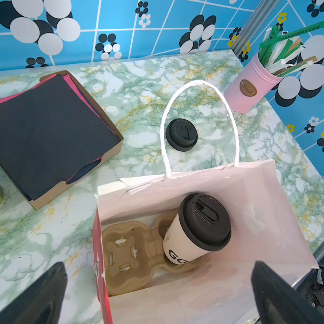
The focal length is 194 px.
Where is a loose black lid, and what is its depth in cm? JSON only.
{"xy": [181, 135], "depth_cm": 48.9}
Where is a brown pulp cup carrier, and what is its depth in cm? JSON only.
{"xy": [123, 257], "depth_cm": 33.2}
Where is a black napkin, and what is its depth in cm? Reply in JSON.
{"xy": [43, 135], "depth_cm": 37.8}
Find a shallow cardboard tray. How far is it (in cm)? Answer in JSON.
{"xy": [53, 194], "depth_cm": 36.4}
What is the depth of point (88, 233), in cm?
38.5
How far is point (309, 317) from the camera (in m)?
0.06
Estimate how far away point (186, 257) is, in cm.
31.9
